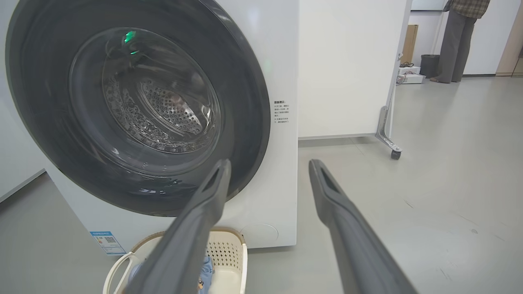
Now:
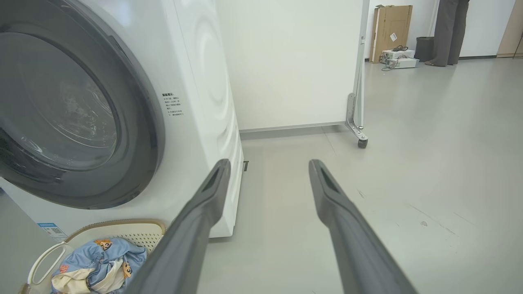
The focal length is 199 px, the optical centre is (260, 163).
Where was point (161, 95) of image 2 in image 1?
[273, 103]
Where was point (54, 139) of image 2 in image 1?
[134, 142]
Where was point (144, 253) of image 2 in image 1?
[208, 263]
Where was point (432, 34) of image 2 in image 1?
[437, 52]
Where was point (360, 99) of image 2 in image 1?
[391, 111]
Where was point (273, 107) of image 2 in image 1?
[309, 117]
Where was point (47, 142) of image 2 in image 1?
[126, 145]
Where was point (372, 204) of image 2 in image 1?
[421, 213]
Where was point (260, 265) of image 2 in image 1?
[330, 274]
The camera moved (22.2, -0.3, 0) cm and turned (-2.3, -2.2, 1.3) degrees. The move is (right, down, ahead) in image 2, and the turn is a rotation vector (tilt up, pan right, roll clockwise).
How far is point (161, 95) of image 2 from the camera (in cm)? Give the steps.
Same point in image 1: (273, 103)
Lens distortion: small
Corrected for the turn = (273, 103) rotated by (2.3, 2.2, -1.3) degrees = (279, 94)
Parallax in x = 279 − 161 = 118 px
Pixels from centre = 279 − 260 = 19 px
Depth = (focal length × move right − pixels from centre × move ahead) ÷ parallax = (199 × 22.2 − 19 × 0) ÷ 118 = (4417.8 − 0) ÷ 118 = 4417.8 ÷ 118 = 37.4 cm
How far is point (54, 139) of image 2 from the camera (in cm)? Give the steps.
Same point in image 1: (134, 142)
Lens distortion: too large to triangulate
Estimated depth ≈ 45.6 cm
